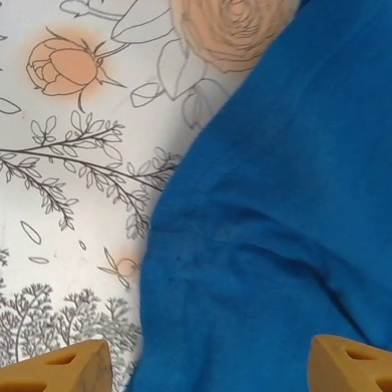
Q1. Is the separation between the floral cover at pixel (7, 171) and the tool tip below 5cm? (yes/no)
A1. No.

